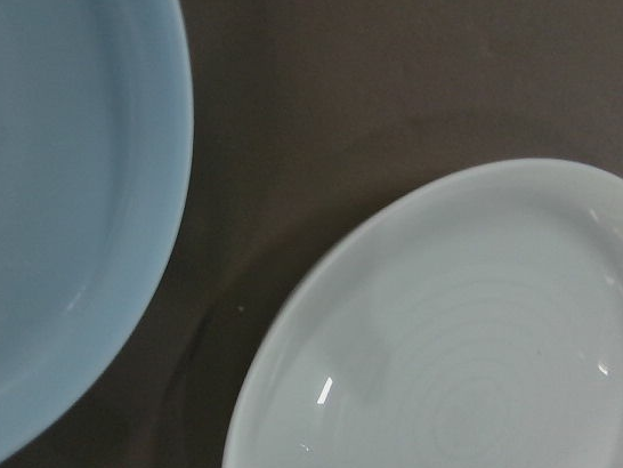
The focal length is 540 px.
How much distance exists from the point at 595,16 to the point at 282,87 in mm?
115

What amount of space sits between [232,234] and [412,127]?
6.6 centimetres

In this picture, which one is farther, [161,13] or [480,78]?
[480,78]

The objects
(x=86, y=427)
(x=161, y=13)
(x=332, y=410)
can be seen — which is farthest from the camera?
(x=332, y=410)

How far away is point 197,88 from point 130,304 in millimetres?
61

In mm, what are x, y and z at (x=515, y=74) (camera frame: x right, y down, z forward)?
(67, -53, 182)

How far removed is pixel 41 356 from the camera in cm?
12.8

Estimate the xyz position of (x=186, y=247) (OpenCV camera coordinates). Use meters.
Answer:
(-0.036, 0.004, 0.154)

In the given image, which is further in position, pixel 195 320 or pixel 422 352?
pixel 422 352

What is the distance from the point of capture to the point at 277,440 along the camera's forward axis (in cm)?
16.9

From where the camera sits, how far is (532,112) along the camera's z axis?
0.613ft

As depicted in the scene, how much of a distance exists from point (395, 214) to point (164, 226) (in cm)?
6.8

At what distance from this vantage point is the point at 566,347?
0.676ft

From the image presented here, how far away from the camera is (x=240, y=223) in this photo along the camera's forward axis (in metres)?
0.158

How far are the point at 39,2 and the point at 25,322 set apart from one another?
0.074 metres

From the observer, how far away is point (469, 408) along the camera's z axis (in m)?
0.195

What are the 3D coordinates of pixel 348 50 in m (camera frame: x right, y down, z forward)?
(0.011, -0.054, 0.160)

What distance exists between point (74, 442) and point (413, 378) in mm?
109

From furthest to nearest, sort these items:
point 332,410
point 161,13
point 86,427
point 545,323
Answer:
1. point 545,323
2. point 332,410
3. point 86,427
4. point 161,13

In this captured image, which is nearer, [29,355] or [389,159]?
[29,355]

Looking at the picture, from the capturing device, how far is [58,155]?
0.127 m

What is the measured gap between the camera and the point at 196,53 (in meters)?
0.145

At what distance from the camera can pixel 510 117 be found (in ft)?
0.604
